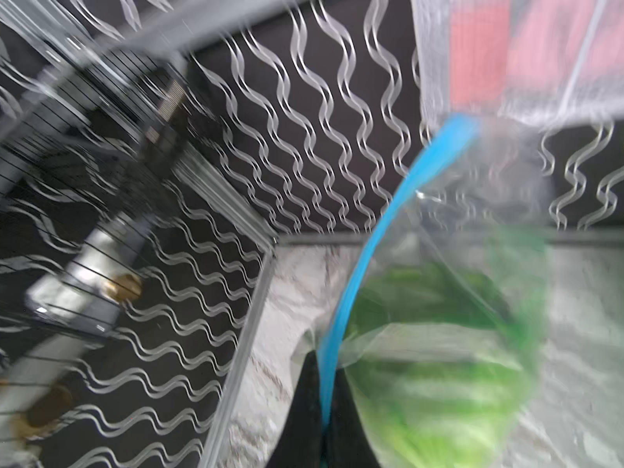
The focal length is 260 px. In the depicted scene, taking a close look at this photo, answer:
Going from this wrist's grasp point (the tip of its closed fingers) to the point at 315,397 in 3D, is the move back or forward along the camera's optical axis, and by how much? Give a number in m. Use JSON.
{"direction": "back", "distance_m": 0.023}

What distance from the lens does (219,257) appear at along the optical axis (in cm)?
47.6

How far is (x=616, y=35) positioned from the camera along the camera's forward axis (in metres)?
0.10

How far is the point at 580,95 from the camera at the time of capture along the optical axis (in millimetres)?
117

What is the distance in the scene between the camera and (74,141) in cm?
29.2

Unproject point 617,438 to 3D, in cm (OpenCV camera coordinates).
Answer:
(31.3, 19.6, 26.0)

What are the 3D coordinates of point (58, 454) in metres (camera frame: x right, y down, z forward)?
(-0.266, 0.218, 0.303)

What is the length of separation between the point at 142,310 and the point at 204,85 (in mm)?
292

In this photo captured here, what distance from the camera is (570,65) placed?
111 mm

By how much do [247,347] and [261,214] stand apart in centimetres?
24.8

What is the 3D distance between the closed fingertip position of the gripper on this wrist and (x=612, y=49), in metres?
0.17

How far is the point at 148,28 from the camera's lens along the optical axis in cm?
27.9

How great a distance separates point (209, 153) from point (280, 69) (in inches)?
7.74

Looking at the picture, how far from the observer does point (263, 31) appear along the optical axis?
0.28 metres

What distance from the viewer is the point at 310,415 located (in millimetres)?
68

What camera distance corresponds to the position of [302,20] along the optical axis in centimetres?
25.6

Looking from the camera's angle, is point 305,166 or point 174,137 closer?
point 174,137

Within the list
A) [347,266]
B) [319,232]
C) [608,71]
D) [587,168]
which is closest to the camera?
[608,71]

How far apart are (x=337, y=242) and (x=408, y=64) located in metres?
0.34

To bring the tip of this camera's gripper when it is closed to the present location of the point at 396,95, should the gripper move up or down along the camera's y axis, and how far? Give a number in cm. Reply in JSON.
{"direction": "up", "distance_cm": 19.5}

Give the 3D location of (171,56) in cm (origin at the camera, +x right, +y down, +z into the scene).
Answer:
(-16.2, -19.3, 30.4)

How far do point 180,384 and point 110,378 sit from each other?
0.10 metres

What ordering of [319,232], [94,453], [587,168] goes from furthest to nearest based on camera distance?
[319,232] > [94,453] > [587,168]

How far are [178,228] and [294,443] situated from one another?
15.74 inches

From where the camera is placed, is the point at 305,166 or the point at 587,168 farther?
the point at 305,166

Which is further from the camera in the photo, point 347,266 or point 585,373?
point 347,266

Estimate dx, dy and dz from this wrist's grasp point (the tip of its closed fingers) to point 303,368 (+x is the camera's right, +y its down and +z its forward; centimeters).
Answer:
(-0.8, -0.6, -1.1)
